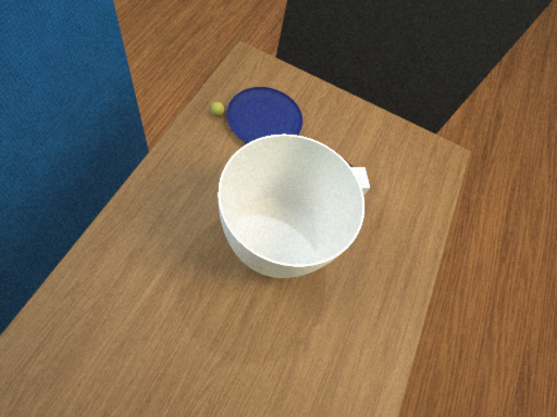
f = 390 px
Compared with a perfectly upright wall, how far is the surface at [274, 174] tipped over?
14°

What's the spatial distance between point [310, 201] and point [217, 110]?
26.2 cm

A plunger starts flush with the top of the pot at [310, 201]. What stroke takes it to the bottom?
15.0 cm

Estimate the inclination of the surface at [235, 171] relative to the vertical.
6°

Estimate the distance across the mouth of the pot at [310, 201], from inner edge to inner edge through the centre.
20.5 cm

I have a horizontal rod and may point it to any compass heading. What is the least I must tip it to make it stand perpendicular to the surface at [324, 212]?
16°

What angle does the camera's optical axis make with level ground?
62°

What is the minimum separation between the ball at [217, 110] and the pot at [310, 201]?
18.5 cm

